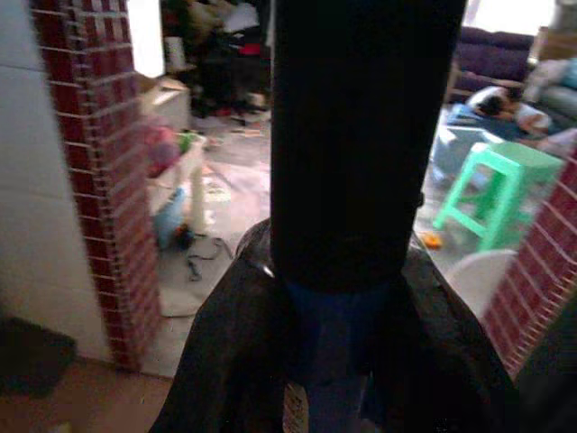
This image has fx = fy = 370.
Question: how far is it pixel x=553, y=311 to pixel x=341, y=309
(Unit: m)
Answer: Approximately 0.787 m.

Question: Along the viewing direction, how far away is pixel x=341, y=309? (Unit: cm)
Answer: Approximately 6.2 cm.

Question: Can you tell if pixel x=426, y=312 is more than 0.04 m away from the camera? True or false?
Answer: True.

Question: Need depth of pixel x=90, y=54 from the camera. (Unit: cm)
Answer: Approximately 55.5 cm.

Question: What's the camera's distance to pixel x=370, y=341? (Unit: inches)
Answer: Approximately 2.8 in.

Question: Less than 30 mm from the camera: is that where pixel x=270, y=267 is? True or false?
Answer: False.

